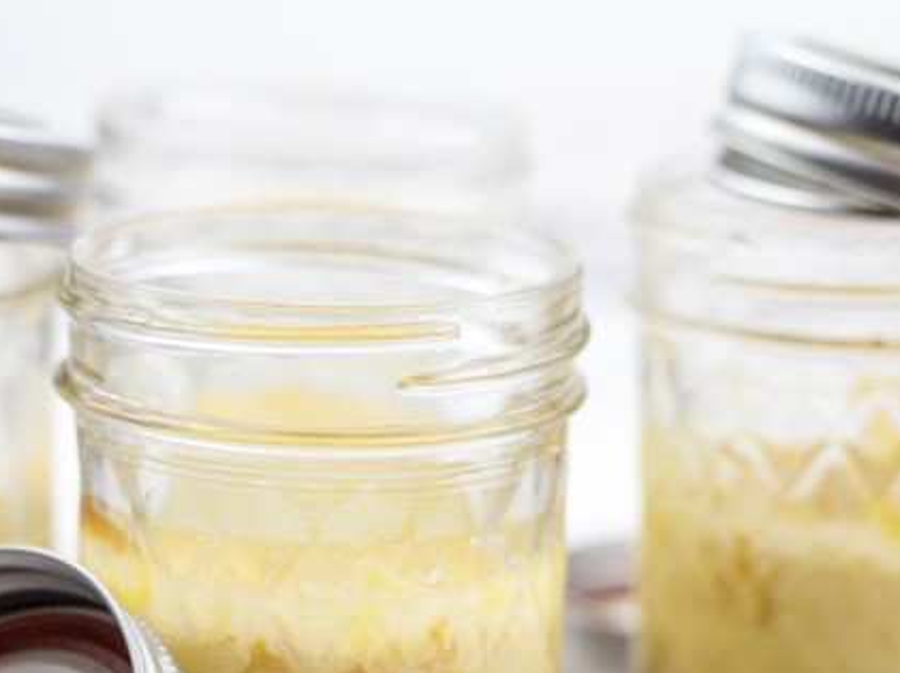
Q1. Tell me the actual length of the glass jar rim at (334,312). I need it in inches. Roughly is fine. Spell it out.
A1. three inches

